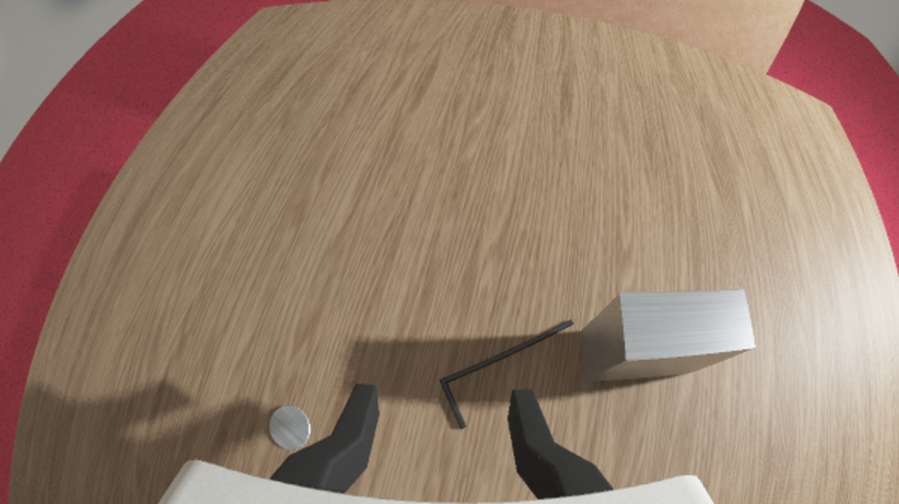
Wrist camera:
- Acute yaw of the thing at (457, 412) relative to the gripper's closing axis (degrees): 24
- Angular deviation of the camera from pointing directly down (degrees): 27
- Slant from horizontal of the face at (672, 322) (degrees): 0
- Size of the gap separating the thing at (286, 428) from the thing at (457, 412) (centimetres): 6.8
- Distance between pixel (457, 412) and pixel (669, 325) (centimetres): 9.8
